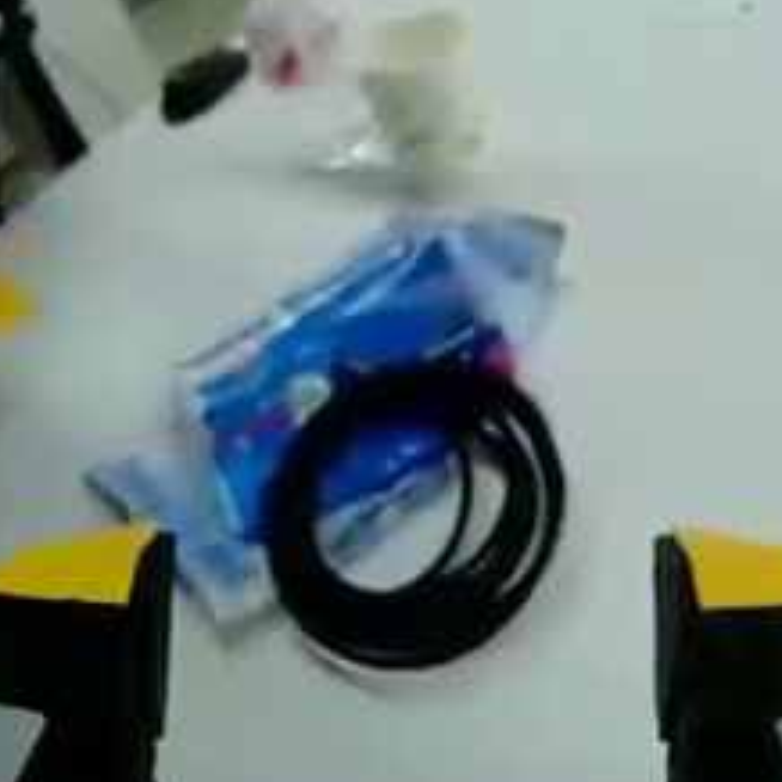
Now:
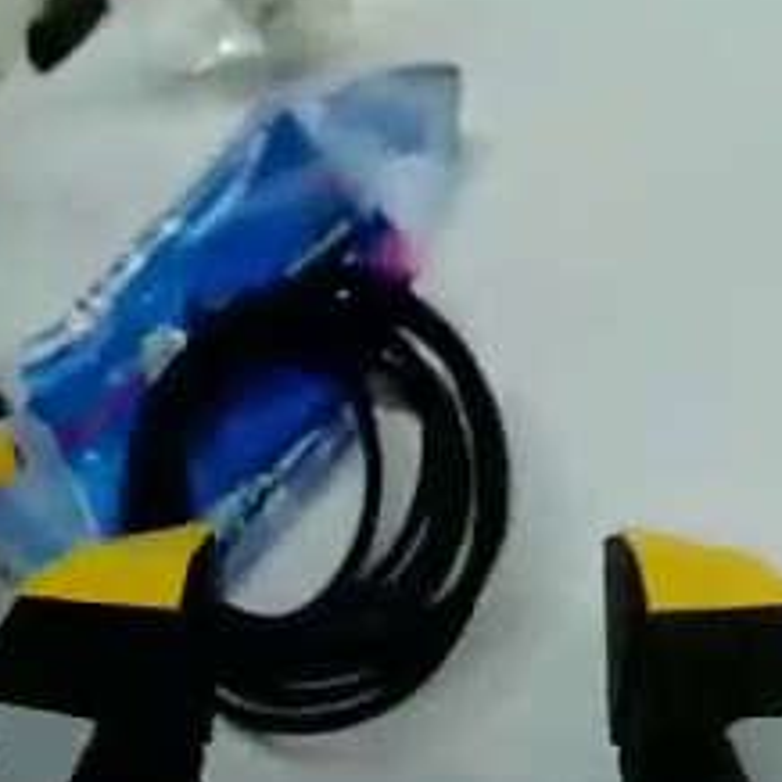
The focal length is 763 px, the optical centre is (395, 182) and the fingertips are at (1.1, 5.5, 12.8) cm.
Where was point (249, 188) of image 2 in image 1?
[396, 288]
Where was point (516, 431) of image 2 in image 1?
[575, 495]
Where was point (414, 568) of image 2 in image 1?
[487, 571]
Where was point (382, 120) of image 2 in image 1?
[503, 255]
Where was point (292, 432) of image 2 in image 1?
[405, 467]
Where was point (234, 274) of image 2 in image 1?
[378, 349]
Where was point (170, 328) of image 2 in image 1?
[316, 377]
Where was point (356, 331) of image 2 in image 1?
[466, 406]
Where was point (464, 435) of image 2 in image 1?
[537, 490]
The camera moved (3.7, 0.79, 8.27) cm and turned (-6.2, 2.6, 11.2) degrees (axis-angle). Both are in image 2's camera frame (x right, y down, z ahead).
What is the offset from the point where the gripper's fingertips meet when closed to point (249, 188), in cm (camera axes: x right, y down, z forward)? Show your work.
Same point in image 1: (396, 288)
Lens distortion: small
Without the rotation = (396, 288) rotated by (6.2, -2.6, -11.2) degrees = (374, 206)
Shift in x = 374 - 249 = 125 px
Pixels from centre = 374 - 395 = -21 px
Depth = (focal length · move right - pixels from centre · move ahead) / shift = (763 · 3.7 - (-21) · 8.27) / 125 = (2823.1 - (-173.67)) / 125 = 2996.77 / 125 = 24.0 cm
Right of the camera = (x - centre x) · depth / focal length = (249 - 395) · 24.0 / 763 = -4.6 cm
Down from the camera = (y - centre y) · depth / focal length = (188 - 182) · 24.0 / 763 = 0.2 cm
From the fingertips = (right, down, depth) - fingertips = (-4.6, 0.2, 24.0) - (1.1, 5.5, 12.8) = (-5.7, -5.3, 11.2) cm
Is that point where the fingertips would close? no
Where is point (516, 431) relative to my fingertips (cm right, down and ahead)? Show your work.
Same point in image 1: (575, 495)
Lens distortion: too large to triangulate
Depth ≈ 17.5 cm
Right of the camera ≈ 2.9 cm
Down from the camera ≈ 6.0 cm
From the fingertips = (right, down, depth) - fingertips = (2.9, 6.0, 17.5) - (1.1, 5.5, 12.8) = (1.8, 0.5, 4.7) cm
Is that point where the fingertips would close? no
